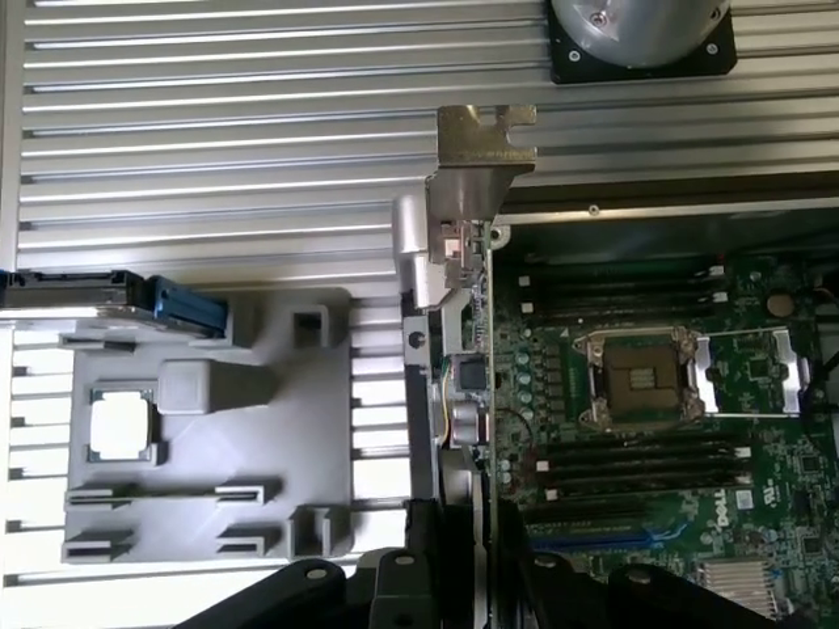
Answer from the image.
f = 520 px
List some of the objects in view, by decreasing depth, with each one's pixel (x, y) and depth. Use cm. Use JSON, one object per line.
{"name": "gray plastic block", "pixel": [253, 429], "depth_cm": 40.1}
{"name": "cpu processor chip", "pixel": [640, 379], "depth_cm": 39.1}
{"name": "green computer motherboard", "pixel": [656, 413], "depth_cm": 38.8}

